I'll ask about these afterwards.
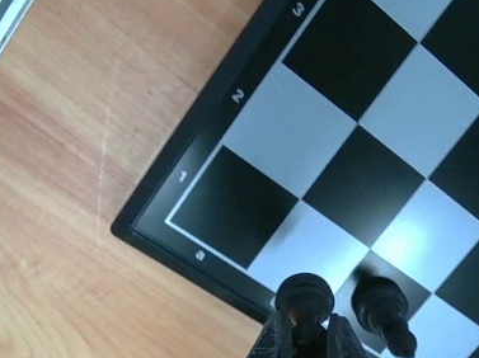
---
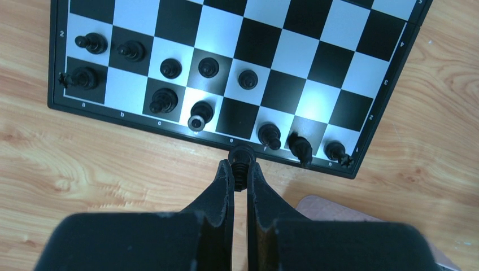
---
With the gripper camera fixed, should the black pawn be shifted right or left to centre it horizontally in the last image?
right
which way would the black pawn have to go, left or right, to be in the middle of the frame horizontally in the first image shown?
left
